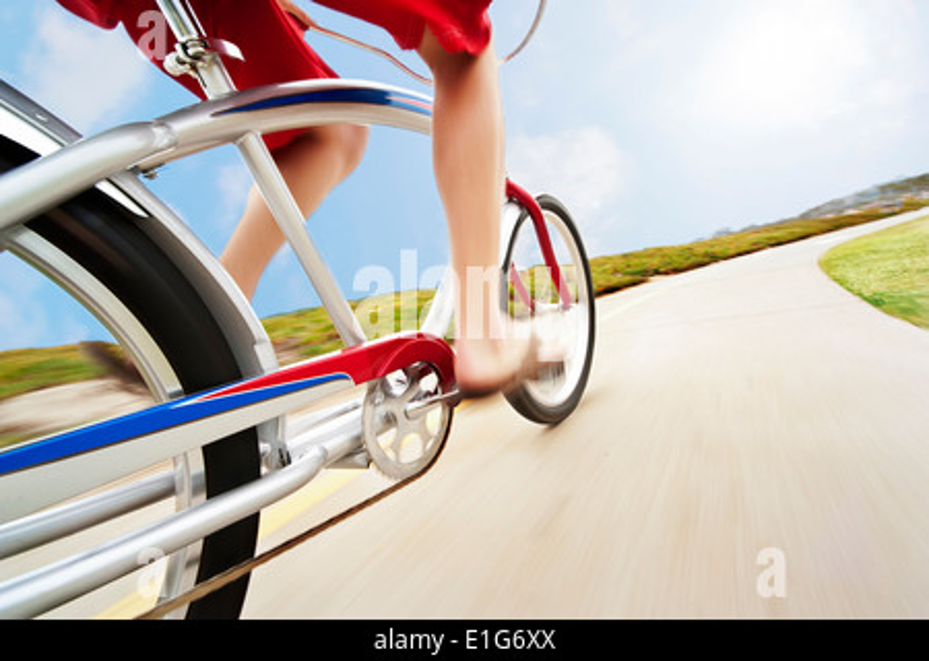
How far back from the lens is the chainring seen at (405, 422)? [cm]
Approximately 115.6 centimetres
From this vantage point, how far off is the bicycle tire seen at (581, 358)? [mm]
Approximately 1892 millimetres
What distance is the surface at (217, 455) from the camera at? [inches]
Approximately 36.0 inches
